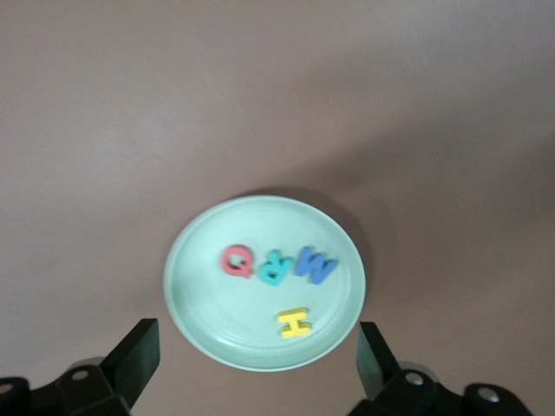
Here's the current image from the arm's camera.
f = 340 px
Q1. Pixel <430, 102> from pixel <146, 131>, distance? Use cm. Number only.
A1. 26.9

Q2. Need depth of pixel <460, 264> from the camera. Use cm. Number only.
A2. 36.3

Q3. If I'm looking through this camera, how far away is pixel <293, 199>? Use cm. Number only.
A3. 31.1

